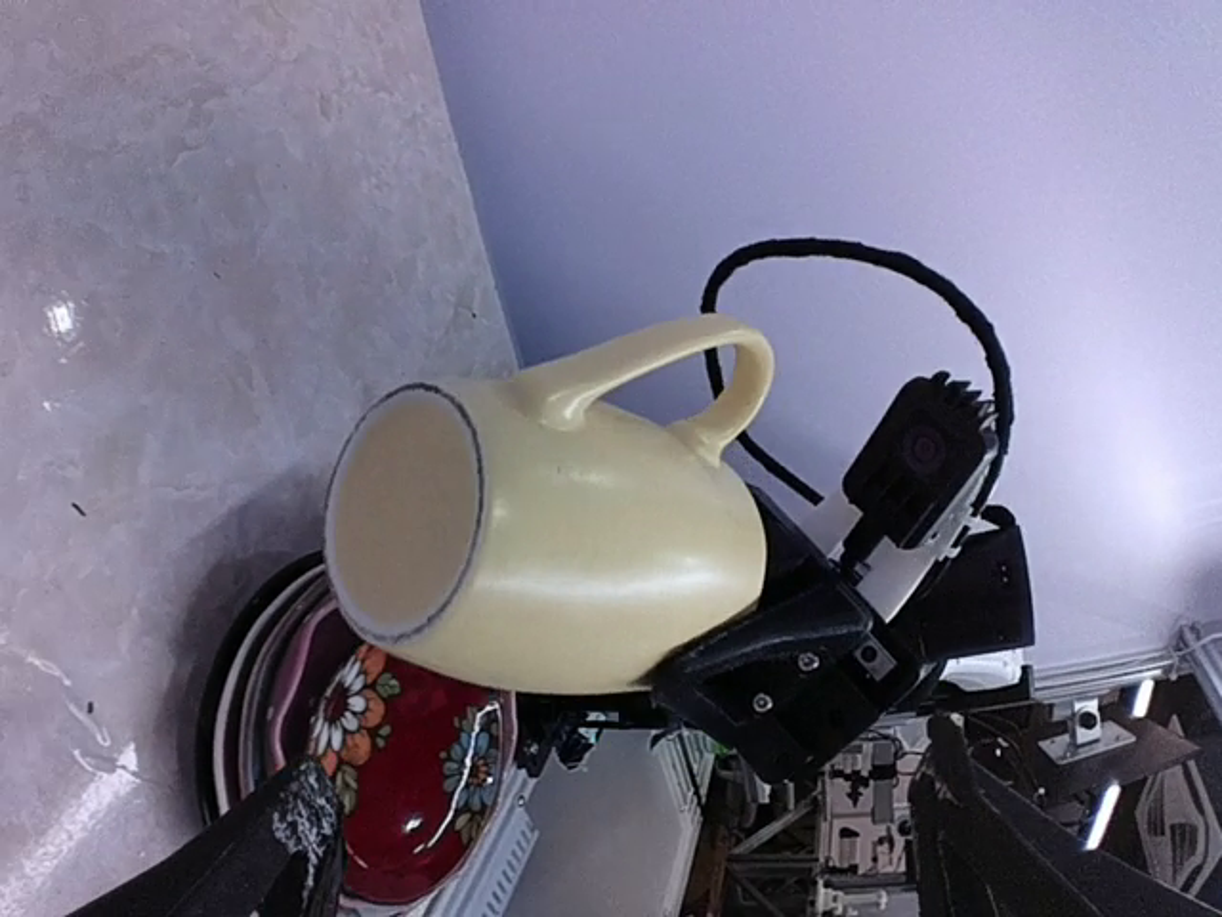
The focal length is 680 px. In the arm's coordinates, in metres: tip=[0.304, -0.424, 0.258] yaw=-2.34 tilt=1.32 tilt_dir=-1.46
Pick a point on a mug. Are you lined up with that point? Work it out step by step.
Mug: pixel (537, 539)
Where the gripper would land if it went straight down: (23, 693)
Offset right in the picture: about 0.018 m
Offset up in the picture: about 0.048 m
Picture right, in the arm's axes = (cos(yaw), sin(yaw)) = (cos(-2.34), sin(-2.34)) = (-0.696, -0.718)
Picture up, in the arm's axes = (-sin(yaw), cos(yaw)) = (0.718, -0.696)
Move = offset right * picture right + offset up * picture up = 0.018 * (-0.696, -0.718) + 0.048 * (0.718, -0.696) = (0.022, -0.046) m
New position = tip + move = (0.304, -0.424) + (0.022, -0.046) = (0.326, -0.470) m
Length of the move = sqrt(0.022^2 + (-0.046)^2) = 0.051 m
Lined up (within 0.02 m)? 0.051 >= 0.02, so no
